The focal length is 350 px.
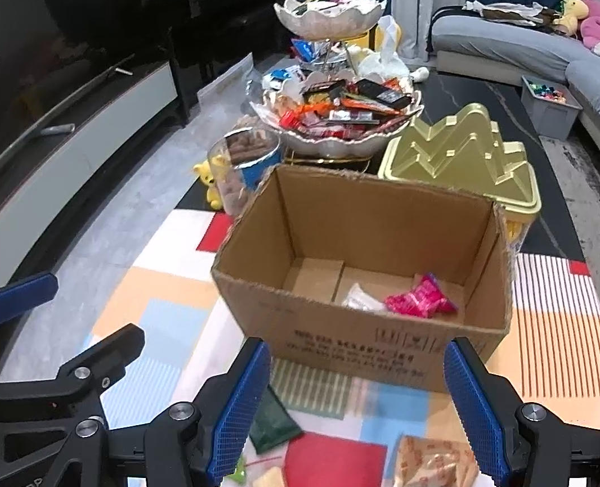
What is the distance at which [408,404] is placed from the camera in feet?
1.040

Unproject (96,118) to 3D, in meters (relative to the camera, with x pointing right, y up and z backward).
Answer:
(-0.852, 0.499, -1.179)

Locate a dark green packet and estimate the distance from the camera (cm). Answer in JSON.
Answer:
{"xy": [271, 416], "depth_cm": 32.2}

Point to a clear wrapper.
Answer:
[361,298]

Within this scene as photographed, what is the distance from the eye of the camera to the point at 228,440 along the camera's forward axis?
79 millimetres

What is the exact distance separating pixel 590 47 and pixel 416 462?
2.354 metres

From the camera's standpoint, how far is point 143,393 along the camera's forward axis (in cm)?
36.3

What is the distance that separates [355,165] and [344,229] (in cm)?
24.4

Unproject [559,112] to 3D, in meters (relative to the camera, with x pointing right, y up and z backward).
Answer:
(1.197, 0.642, -1.215)

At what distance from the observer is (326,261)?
0.445 m

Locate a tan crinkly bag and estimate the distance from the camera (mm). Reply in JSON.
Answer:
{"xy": [431, 467], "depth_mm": 239}

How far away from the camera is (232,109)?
1.938 feet

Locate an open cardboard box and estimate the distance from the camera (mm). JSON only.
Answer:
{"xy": [353, 335], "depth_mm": 264}

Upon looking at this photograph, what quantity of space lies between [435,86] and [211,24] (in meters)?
1.460

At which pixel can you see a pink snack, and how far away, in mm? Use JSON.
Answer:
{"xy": [420, 298], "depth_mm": 349}

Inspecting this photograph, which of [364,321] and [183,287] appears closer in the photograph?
[364,321]

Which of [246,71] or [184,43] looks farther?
[184,43]

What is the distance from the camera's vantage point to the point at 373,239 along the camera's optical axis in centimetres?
38.9

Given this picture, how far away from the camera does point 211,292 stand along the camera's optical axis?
45.5 cm

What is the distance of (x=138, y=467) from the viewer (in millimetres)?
68

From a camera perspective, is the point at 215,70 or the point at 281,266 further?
the point at 215,70

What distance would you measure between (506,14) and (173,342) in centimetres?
215.6
